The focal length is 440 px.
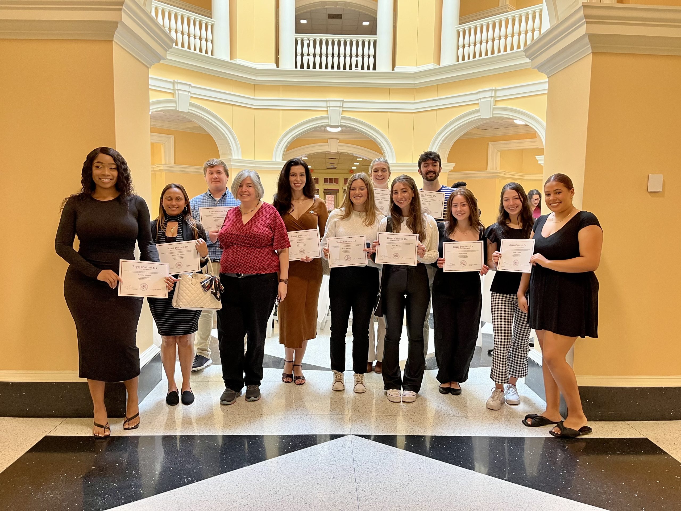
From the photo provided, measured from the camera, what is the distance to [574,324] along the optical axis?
270 centimetres

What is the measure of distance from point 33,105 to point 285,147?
604cm

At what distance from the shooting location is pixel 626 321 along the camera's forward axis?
309 cm

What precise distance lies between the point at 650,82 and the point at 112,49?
3.62 meters

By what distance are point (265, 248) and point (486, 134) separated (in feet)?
32.2

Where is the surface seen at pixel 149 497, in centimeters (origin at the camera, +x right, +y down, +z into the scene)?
(-95, 119, 216)

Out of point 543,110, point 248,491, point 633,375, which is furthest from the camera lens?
point 543,110

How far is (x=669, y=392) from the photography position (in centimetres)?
312

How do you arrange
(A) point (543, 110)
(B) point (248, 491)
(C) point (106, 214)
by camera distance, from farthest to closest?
(A) point (543, 110), (C) point (106, 214), (B) point (248, 491)

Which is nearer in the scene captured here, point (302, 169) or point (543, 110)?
point (302, 169)

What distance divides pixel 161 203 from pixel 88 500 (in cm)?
185

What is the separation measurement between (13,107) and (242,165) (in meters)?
5.55

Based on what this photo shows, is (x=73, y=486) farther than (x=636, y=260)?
No

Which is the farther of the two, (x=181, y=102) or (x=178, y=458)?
(x=181, y=102)

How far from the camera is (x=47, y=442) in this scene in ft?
8.76

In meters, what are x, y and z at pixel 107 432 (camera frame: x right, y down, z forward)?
(-1.46, 1.11, 2.75)

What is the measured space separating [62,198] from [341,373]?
2.38 meters

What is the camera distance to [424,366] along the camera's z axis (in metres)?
3.51

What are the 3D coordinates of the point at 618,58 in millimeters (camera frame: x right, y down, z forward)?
(1879, -1335, 2961)

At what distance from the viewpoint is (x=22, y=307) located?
3023mm

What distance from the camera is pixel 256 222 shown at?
3.06 metres

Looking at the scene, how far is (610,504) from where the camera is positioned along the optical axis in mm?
2162

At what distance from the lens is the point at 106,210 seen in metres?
2.63
